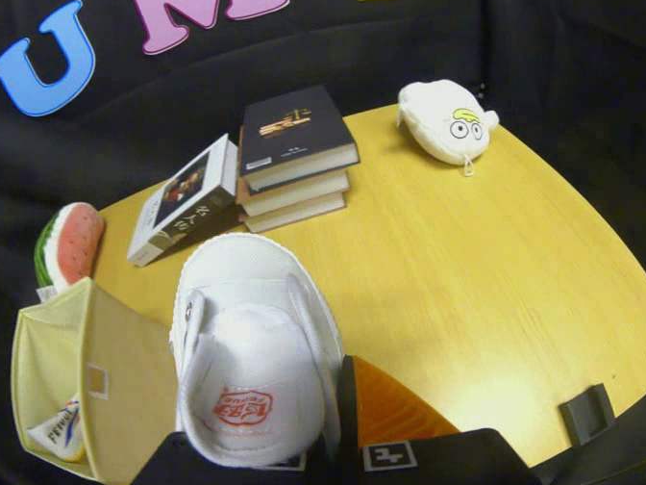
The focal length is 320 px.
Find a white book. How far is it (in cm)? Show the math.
Pixel: (329, 202)
Edges: (247, 226), (343, 198)
Size in the image = sqrt((343 - 247)**2 + (226 - 198)**2) = 100 px
Physical size ~ 16.3 cm
Distance from the camera = focal length * physical size / size in the image = 320 * 16.3 / 100 = 52.2 cm
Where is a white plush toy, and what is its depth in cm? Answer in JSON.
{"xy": [448, 120], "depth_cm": 45.4}
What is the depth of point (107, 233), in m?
0.635
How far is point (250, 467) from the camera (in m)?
0.060
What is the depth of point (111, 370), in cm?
23.2
